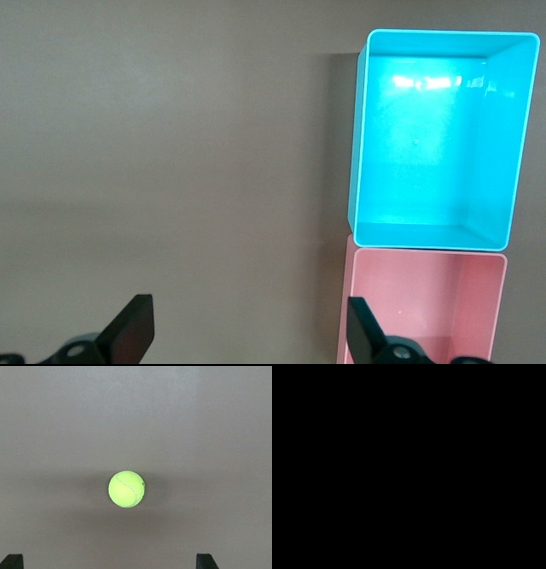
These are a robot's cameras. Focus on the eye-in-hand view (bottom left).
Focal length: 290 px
Q: How far sideways must you move the gripper to be aligned with the ball @ (125, 488)?
A: Right: 0.4cm.
Q: By how much should the gripper move forward to bring its tips level with the ball @ (125, 488)?
A: About 31.4cm.
